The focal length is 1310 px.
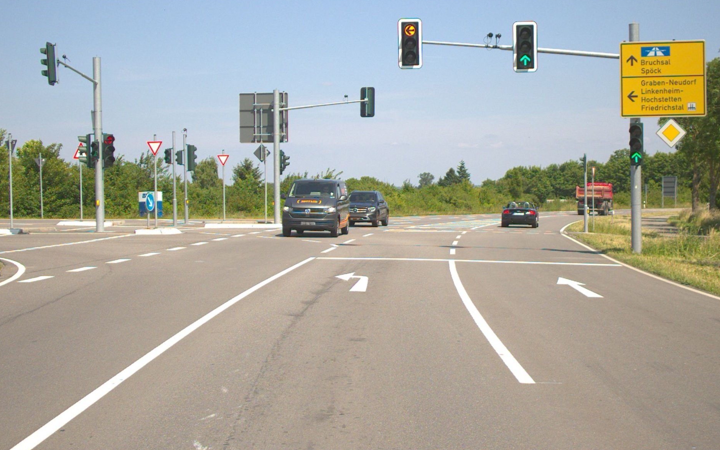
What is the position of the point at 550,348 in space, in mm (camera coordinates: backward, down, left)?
(-13207, 1230, -1911)

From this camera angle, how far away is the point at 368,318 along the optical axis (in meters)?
16.1

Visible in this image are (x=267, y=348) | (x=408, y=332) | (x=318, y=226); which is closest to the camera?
(x=267, y=348)

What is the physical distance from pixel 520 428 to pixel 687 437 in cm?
108

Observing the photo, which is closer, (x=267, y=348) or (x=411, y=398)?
(x=411, y=398)

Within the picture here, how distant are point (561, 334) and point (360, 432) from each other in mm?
6516

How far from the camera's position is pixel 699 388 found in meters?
10.7

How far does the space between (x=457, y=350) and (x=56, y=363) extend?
3.80m

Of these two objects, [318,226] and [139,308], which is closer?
[139,308]

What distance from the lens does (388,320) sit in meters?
15.8

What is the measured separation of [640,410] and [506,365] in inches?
97.6

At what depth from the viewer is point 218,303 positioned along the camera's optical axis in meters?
18.0

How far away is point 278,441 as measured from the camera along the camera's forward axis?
8135 mm

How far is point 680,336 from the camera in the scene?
14.7m

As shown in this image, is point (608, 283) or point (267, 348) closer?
point (267, 348)

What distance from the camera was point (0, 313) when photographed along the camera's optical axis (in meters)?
16.6

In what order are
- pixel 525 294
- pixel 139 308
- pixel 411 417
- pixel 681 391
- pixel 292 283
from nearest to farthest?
pixel 411 417
pixel 681 391
pixel 139 308
pixel 525 294
pixel 292 283

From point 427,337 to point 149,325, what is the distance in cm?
331

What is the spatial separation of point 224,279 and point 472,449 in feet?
50.3

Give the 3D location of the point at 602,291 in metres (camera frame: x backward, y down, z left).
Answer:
(-21.24, 1.06, -3.92)

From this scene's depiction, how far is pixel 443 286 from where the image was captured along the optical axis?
71.2 ft

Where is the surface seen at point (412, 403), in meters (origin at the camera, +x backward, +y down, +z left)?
(-9.58, 1.29, -0.38)

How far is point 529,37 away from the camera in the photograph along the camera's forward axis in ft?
116
